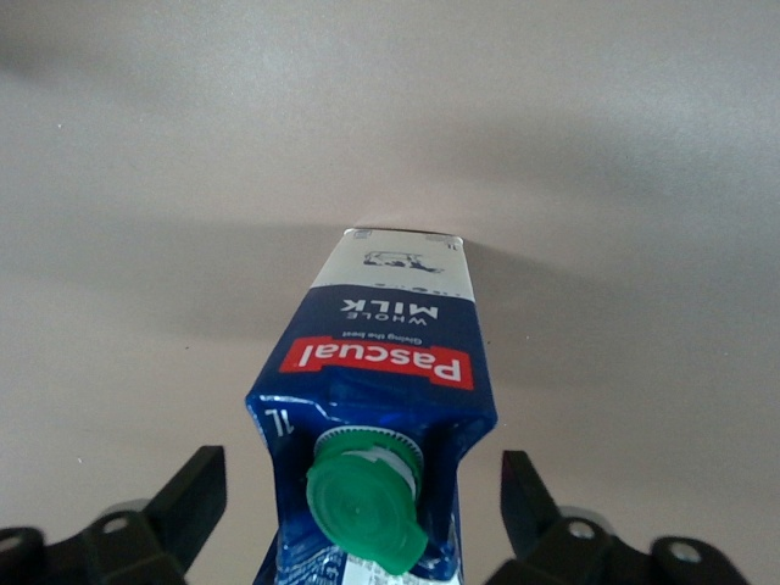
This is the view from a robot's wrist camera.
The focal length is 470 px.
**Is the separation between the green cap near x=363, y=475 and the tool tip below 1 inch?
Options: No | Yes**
No

